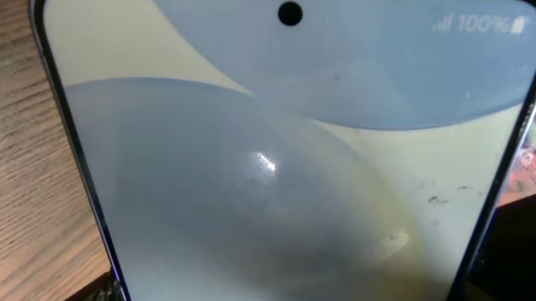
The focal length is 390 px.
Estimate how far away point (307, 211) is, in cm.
7.3
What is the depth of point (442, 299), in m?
0.083
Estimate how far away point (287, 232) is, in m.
0.075
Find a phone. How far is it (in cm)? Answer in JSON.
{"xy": [296, 101], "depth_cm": 6.2}
